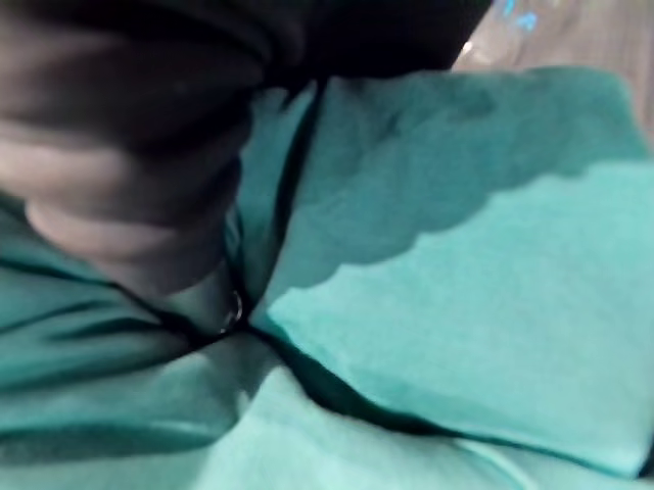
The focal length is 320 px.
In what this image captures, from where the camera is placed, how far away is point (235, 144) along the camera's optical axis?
0.068 meters

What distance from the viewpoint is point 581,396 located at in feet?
0.266

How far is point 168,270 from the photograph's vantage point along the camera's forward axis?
0.076 meters

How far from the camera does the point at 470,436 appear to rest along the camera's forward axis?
0.253ft

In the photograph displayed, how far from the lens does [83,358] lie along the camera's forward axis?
7.6 centimetres

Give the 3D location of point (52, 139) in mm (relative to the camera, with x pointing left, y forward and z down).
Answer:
(43, 52, -20)

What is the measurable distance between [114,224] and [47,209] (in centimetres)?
1.2

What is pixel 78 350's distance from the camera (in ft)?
0.250

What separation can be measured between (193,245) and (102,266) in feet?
0.069

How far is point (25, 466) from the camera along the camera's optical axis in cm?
6.7

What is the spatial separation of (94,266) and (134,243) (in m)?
0.014

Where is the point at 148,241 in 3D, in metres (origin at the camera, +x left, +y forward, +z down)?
(0.037, 0.070, -0.005)

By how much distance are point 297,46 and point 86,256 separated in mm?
63

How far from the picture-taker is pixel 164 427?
7.1 centimetres

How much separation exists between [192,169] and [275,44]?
28 millimetres

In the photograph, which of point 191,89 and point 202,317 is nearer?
point 191,89

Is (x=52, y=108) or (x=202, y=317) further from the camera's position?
(x=202, y=317)

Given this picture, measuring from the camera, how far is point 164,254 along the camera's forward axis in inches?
2.89

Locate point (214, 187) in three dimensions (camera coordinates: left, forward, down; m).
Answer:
(0.023, 0.070, -0.017)

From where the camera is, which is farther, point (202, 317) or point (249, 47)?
point (202, 317)
